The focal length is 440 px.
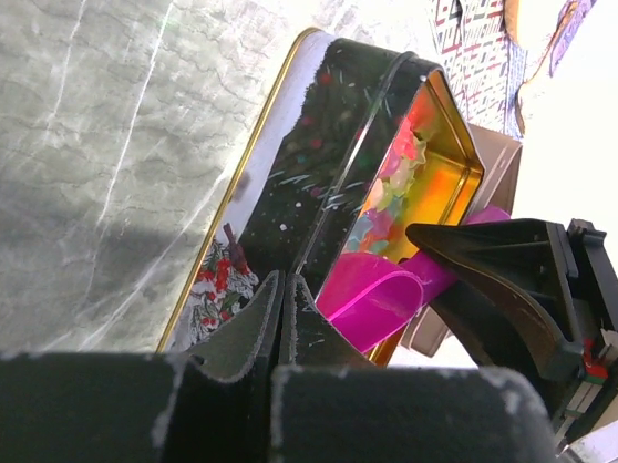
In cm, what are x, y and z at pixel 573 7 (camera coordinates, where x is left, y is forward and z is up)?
(-32.7, 53.3, 27.7)

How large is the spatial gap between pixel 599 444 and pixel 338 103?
0.142 m

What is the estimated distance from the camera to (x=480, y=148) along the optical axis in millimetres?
326

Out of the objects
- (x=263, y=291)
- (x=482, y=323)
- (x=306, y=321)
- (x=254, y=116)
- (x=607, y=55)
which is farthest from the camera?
(x=607, y=55)

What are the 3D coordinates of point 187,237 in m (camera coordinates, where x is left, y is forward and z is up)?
(0.047, 0.168, -0.002)

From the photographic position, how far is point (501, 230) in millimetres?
251

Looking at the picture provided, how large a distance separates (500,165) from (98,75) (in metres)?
0.281

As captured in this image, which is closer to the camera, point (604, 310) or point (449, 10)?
point (604, 310)

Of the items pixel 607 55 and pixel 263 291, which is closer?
pixel 263 291

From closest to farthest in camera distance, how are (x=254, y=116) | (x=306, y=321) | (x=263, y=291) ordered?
(x=306, y=321) → (x=263, y=291) → (x=254, y=116)

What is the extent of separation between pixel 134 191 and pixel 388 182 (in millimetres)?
178

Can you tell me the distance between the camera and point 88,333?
0.148 m

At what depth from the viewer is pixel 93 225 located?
13.2 cm

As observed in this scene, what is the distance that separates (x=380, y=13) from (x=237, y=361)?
0.187 m

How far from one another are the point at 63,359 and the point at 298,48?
0.159 metres

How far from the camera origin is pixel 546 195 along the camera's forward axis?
846 mm

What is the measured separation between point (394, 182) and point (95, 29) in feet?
0.689

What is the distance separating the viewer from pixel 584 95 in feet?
2.758

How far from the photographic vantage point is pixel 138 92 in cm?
12.5

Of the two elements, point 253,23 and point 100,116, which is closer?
point 100,116

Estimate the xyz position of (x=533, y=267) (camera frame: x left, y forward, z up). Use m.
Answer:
(-0.119, 0.229, -0.019)

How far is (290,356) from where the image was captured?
0.079 metres

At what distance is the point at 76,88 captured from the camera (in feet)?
0.361
